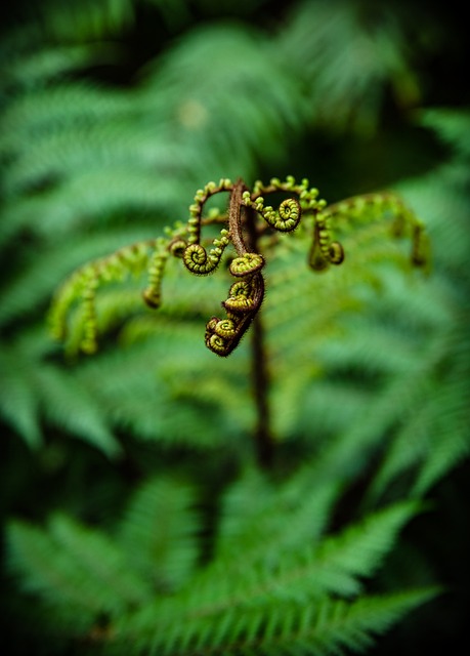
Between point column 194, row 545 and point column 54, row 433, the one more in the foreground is point column 194, row 545.
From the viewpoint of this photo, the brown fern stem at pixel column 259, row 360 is 50.1cm away.
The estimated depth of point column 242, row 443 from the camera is 63.2cm.
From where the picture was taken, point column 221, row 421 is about 62.9cm away.
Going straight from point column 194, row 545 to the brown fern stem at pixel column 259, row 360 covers 12.6cm.
